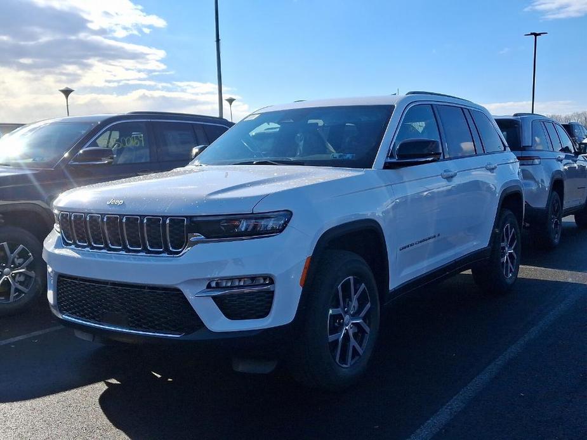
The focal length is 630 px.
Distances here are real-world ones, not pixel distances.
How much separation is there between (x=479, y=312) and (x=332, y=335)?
2557mm

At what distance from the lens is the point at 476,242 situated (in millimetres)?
5879

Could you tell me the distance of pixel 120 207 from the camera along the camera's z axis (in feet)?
11.9

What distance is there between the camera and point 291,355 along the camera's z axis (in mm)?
3559

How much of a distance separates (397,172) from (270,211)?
4.95ft

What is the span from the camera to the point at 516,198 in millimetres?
6875

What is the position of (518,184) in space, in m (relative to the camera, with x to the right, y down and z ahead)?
(2.42, -0.39, 6.77)

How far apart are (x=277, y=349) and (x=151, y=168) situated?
171 inches

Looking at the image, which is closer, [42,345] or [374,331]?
[374,331]

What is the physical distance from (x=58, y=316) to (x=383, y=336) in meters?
2.58

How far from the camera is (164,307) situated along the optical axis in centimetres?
339

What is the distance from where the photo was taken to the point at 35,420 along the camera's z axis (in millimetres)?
3689

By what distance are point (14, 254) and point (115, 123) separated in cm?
192

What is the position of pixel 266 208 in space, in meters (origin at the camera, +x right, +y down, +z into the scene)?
(-0.15, -0.06, 3.40)

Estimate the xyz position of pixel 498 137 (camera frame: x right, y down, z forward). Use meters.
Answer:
(2.20, -0.89, 6.74)

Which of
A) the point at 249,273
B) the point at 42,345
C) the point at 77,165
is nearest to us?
the point at 249,273

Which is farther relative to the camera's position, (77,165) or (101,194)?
(77,165)

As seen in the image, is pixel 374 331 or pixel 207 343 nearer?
pixel 207 343

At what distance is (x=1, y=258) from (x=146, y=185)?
8.30 feet

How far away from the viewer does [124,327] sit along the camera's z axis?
11.6 feet

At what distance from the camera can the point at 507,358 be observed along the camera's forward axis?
4.59 metres

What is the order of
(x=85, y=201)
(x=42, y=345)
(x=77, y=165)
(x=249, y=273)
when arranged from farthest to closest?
1. (x=77, y=165)
2. (x=42, y=345)
3. (x=85, y=201)
4. (x=249, y=273)

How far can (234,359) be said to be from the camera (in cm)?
344
